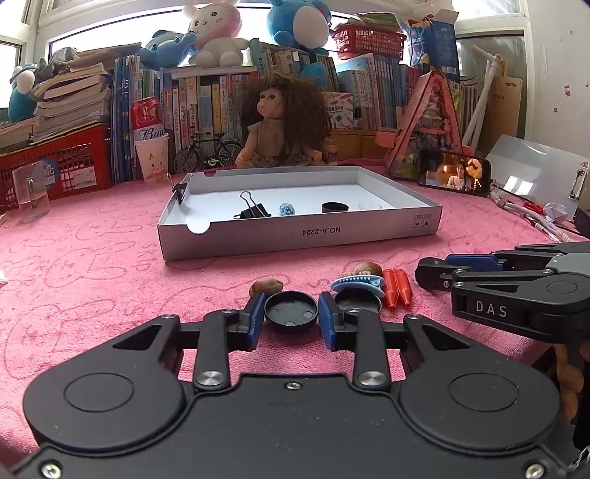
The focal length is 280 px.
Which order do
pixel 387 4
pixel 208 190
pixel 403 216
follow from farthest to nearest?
1. pixel 387 4
2. pixel 208 190
3. pixel 403 216

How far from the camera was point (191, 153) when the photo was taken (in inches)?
23.01

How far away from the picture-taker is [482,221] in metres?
0.337

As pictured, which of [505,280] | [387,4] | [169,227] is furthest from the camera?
[387,4]

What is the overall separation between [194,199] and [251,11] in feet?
2.173

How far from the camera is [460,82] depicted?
684mm

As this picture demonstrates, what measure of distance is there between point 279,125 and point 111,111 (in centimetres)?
38.7

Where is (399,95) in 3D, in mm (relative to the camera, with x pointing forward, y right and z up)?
(716, 320, 413)

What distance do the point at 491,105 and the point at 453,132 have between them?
397 mm

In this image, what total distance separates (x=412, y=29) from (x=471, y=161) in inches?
22.27

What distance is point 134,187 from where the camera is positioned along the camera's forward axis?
50.5 cm

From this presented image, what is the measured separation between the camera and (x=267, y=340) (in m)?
0.154

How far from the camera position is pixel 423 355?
0.219ft

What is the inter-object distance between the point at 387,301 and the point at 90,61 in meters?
0.751

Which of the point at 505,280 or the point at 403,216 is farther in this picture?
the point at 403,216

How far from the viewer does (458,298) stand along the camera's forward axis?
134mm

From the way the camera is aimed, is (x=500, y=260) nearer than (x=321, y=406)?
No

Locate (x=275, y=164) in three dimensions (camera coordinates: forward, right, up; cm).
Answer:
(56.3, -3.8, 14.3)

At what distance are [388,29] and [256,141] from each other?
0.530 meters

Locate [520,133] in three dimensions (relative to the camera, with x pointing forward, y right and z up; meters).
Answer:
(0.575, 0.683, 0.299)

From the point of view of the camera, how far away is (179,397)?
49 mm

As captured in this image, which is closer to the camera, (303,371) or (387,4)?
(303,371)

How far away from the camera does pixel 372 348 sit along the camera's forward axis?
0.075m
